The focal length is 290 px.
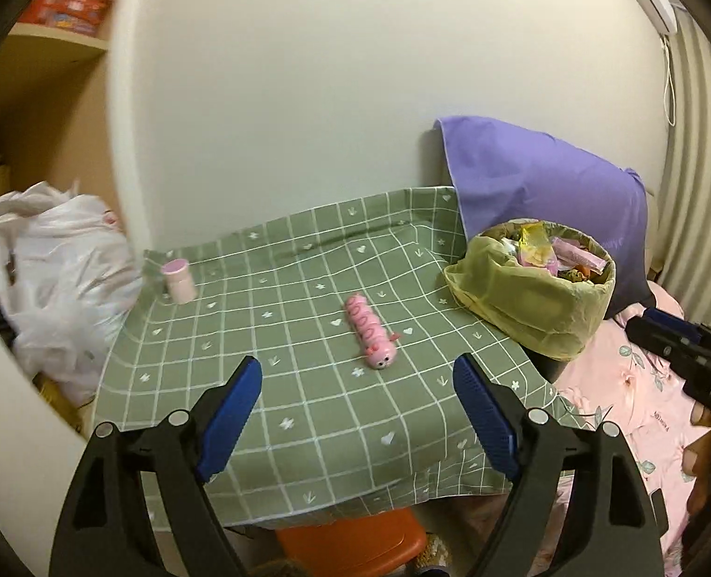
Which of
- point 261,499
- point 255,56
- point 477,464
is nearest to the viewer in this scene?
point 261,499

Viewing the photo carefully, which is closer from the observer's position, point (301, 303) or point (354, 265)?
point (301, 303)

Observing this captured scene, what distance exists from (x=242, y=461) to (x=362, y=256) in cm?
39.1

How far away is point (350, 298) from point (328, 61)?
422 millimetres

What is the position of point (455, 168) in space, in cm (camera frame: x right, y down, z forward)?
(19.5, -23.4, 49.9)

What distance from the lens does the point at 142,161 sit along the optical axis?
37.7 centimetres

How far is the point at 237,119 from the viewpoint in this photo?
40.3cm

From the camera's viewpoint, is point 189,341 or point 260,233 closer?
point 189,341

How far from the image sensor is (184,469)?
52 mm

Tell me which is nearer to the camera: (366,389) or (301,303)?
(366,389)

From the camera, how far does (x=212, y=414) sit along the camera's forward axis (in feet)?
0.24

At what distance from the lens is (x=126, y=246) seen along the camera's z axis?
0.33 metres

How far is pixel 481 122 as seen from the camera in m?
0.48

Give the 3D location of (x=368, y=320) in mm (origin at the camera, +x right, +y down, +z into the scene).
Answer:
(18, 44, 390)

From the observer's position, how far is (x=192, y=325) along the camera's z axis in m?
0.40

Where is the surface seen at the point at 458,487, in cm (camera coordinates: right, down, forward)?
(21.2, 40.7, 45.4)

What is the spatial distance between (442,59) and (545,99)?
1.135 feet

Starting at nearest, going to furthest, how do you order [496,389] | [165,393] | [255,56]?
1. [496,389]
2. [165,393]
3. [255,56]

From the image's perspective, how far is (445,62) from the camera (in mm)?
427

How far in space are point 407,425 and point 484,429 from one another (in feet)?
0.76

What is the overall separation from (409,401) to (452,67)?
617mm

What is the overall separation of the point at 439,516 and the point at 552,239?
91.7 cm

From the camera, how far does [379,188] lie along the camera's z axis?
552 mm
